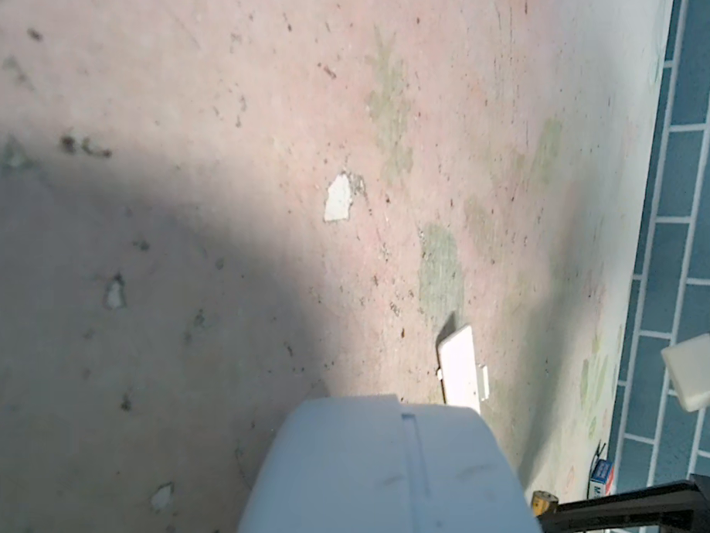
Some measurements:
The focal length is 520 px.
Guess how far the spot at pixel [342, 241] is from the lens. Give it in meters.
0.131 m from the camera.
Which is farther away in this picture, the spot at pixel [225, 404] or the spot at pixel [351, 112]?
The spot at pixel [351, 112] is deeper.
What distance separates the spot at pixel [342, 241] from the spot at pixel [322, 86] (meters)?
Around 0.033 m, point to point.
Is the separation between the spot at pixel [631, 309] and the camera under 1 m? Yes or no?
yes
The spot at pixel [652, 332] or the spot at pixel [179, 353], which one's closer?
The spot at pixel [179, 353] is closest.
What distance separates the spot at pixel [322, 86] from the camera (meters)?
Maybe 0.122 m.
